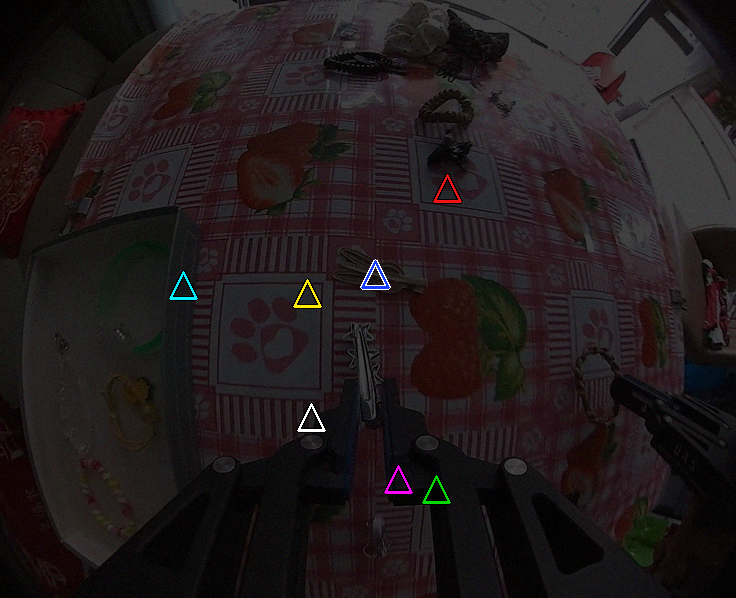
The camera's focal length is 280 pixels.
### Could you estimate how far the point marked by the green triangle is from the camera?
~6.2 cm.

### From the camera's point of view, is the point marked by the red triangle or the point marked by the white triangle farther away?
The point marked by the red triangle.

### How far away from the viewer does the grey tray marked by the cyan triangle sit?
~14.1 cm.

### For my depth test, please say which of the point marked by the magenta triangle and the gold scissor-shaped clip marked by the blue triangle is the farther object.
The gold scissor-shaped clip marked by the blue triangle.

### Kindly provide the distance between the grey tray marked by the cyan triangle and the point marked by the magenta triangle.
~15.2 cm.

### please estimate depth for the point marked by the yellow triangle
~16.5 cm.

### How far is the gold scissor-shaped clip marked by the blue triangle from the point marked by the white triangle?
~9.2 cm.

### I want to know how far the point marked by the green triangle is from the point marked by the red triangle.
~19.1 cm.

